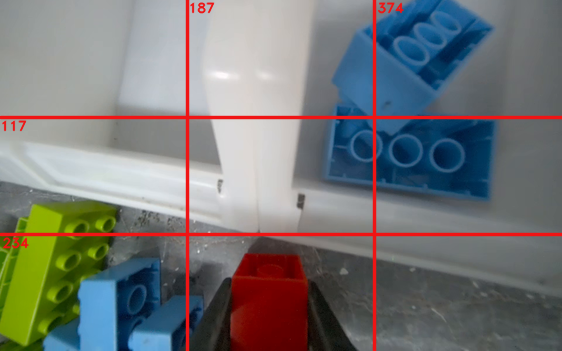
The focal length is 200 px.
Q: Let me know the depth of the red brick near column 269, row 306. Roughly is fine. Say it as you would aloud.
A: Three inches
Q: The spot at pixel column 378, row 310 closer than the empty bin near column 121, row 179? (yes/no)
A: No
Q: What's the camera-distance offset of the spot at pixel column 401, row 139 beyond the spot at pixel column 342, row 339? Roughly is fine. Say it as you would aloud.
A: One inch
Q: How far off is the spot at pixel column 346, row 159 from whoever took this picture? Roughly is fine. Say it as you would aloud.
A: Four inches
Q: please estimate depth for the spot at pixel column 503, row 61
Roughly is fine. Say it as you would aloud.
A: Four inches
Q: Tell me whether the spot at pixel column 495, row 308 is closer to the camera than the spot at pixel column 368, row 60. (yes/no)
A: No
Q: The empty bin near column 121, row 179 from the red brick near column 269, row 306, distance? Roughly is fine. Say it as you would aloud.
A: Three inches
